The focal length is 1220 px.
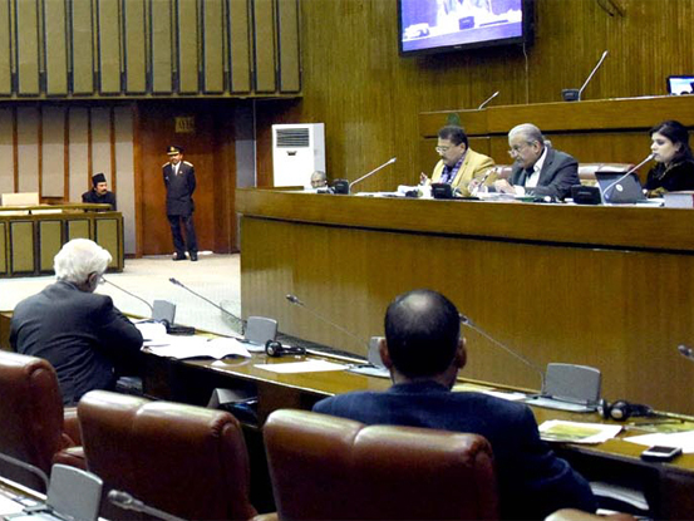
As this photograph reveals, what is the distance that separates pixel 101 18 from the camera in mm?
15103

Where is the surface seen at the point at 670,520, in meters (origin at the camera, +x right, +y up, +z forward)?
(0.77, -0.62, 2.91)

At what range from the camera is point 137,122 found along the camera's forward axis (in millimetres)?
16337

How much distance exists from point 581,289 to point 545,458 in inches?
125

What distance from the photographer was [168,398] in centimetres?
519

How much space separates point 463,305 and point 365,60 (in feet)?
25.2

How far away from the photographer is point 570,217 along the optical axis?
593 cm

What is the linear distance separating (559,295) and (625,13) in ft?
16.0

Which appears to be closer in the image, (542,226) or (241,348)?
(241,348)

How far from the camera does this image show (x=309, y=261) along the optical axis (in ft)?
28.3

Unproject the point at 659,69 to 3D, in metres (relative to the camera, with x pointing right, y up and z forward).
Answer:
(2.52, 1.54, 9.83)

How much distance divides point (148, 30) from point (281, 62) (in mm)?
1710

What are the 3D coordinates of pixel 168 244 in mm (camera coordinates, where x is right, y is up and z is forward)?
(-2440, 223, 16742)

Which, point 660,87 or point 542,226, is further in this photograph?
point 660,87

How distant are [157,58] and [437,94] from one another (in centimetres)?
423

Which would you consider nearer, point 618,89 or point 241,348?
point 241,348

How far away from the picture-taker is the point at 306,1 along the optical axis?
50.6ft

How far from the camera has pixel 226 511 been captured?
9.72 ft

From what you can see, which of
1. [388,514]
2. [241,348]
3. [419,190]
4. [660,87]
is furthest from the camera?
[660,87]

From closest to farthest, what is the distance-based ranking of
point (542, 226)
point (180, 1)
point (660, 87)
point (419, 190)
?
point (542, 226)
point (419, 190)
point (660, 87)
point (180, 1)

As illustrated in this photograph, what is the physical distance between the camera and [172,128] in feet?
54.6

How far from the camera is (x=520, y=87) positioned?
11.5 metres

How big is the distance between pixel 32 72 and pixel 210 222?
3.40m
